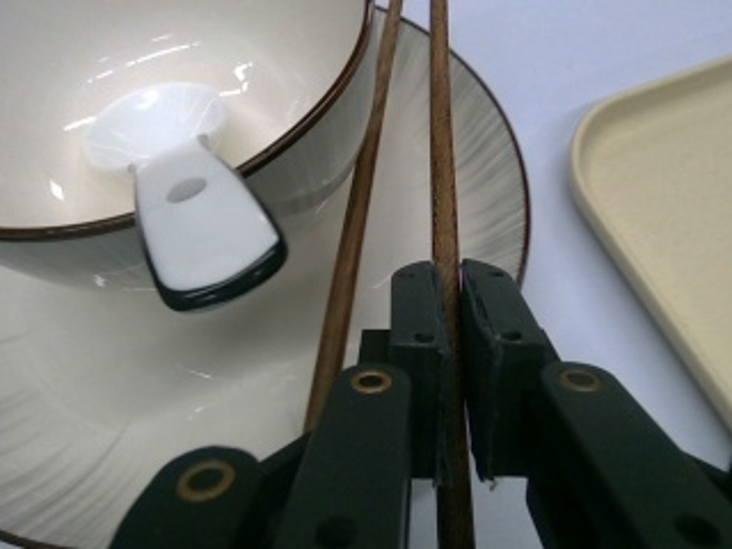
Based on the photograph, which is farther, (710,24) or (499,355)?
(710,24)

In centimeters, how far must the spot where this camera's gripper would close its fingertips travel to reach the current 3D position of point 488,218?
4.2

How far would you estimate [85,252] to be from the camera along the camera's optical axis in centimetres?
9.1

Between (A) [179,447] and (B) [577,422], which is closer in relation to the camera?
(B) [577,422]

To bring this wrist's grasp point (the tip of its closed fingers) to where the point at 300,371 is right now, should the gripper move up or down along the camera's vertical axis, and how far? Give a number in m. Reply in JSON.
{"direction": "down", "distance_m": 0.021}

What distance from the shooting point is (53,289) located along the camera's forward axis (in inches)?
6.16

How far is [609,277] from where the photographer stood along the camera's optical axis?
0.153 m

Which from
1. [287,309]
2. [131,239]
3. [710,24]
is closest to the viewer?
[131,239]

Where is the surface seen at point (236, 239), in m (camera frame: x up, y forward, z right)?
(0.005, 0.066, -0.017)

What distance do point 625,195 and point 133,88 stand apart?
16.3cm

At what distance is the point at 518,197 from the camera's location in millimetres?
134

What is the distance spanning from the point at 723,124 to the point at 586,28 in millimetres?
69

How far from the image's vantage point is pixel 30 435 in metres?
0.131

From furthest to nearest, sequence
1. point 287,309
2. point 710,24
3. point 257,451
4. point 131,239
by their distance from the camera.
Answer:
1. point 710,24
2. point 287,309
3. point 257,451
4. point 131,239

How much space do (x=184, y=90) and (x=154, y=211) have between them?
0.102 m

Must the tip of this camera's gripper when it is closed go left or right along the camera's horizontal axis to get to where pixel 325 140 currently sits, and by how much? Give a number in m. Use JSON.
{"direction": "left", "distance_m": 0.025}

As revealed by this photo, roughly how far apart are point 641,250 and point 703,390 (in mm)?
45

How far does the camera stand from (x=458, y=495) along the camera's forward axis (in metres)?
0.082

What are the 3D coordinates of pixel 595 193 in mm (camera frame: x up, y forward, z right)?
(28, 163, 78)

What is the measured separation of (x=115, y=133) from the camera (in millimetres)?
152

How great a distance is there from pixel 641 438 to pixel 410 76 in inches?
5.59

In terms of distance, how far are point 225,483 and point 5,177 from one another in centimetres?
12.0

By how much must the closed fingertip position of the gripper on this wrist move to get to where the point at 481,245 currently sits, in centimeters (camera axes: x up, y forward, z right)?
(1.5, 3.0, 1.7)

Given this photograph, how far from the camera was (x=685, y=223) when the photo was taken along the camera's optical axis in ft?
0.514

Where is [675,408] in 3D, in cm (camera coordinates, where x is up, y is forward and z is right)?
(-3.8, 13.5, 8.8)

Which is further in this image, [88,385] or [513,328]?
[88,385]

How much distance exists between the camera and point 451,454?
0.275 ft
